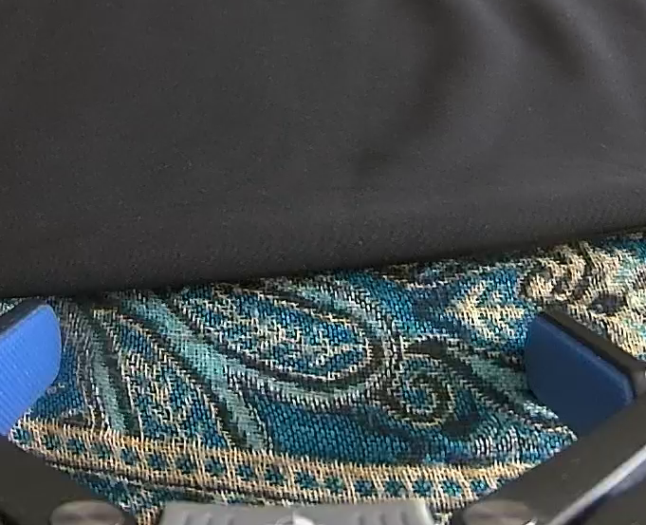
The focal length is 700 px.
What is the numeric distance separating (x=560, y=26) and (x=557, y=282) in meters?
0.104

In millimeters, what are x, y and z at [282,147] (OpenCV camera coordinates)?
(-11, -30, 184)

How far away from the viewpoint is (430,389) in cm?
15.2

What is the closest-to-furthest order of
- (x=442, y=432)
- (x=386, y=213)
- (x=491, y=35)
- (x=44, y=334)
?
1. (x=44, y=334)
2. (x=442, y=432)
3. (x=386, y=213)
4. (x=491, y=35)

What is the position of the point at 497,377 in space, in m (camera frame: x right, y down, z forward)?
(0.039, 0.026, 0.154)

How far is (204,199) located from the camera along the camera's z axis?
172 millimetres

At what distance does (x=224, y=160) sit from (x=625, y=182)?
0.352 feet

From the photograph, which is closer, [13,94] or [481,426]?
[481,426]

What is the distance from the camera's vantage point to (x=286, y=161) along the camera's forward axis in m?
0.181

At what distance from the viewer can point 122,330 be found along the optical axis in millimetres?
155

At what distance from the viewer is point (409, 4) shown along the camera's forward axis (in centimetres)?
22.7

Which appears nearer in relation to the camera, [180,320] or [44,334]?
[44,334]

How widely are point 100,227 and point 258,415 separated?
6.0 centimetres

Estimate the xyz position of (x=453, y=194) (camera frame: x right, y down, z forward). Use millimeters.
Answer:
(33, -17, 177)

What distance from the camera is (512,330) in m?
0.162

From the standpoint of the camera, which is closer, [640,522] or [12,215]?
[640,522]

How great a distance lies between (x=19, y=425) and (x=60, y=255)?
0.138ft

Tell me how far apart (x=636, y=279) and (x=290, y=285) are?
0.288 feet

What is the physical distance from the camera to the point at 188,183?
0.174 m

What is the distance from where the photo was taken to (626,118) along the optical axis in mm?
198

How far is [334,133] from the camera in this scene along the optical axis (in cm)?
18.8

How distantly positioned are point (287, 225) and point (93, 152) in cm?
5.7

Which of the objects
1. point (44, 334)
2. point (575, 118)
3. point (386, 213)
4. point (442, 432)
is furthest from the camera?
point (575, 118)
